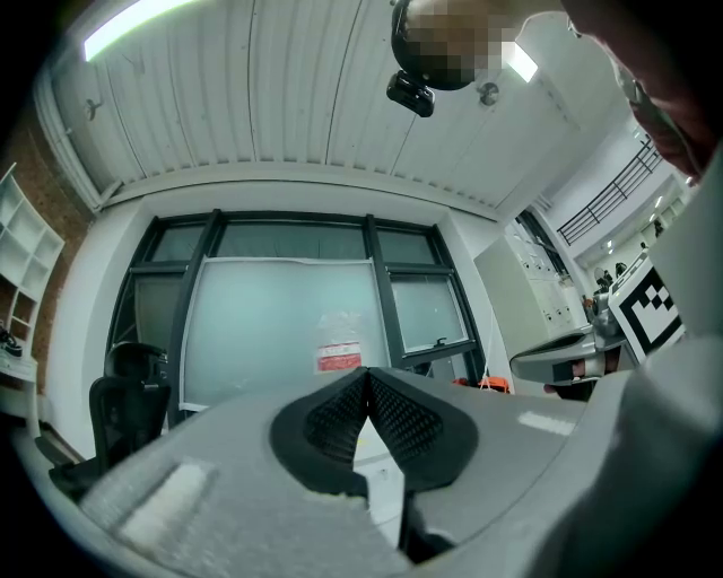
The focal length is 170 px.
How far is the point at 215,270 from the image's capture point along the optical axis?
1208 mm

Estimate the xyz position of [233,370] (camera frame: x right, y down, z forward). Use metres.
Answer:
(-0.918, 0.603, 0.955)

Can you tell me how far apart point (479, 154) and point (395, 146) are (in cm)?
101.5

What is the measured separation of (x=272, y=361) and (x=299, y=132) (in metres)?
1.911

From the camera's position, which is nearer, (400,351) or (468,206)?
(400,351)

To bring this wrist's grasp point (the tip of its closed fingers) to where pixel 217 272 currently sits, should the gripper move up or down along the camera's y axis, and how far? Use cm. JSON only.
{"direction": "up", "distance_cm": 16.5}

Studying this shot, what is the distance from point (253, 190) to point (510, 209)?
3379 millimetres

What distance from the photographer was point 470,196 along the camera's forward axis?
2.030m

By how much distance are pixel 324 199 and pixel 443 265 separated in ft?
4.736

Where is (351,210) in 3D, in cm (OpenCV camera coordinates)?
(-12.8, -81.8, 176.2)

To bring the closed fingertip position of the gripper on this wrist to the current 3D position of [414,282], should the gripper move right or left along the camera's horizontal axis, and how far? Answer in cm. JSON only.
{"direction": "right", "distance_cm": 49.5}

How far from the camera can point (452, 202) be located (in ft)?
6.273

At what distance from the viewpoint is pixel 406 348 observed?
1.346 metres

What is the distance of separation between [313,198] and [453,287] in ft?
5.712

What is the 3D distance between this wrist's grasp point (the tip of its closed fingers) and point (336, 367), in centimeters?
56.1

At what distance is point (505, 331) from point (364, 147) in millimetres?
2133

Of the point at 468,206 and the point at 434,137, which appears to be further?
the point at 468,206

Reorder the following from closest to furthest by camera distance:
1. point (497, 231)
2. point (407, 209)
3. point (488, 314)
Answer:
point (488, 314)
point (407, 209)
point (497, 231)

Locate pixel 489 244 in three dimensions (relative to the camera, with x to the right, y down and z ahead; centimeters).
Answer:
(159.5, -52.2, 184.3)

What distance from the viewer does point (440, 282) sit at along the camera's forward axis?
1.757 meters

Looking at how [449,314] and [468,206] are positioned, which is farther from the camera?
[468,206]

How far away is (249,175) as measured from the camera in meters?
1.245

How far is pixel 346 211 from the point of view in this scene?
5.804ft

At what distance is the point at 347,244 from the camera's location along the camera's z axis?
178.7 cm

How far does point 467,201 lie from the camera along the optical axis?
204.2 cm

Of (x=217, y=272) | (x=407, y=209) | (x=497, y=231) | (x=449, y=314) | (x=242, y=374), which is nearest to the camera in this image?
(x=242, y=374)

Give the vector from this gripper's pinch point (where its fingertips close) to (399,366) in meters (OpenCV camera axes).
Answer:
(0.263, 0.564, 1.102)
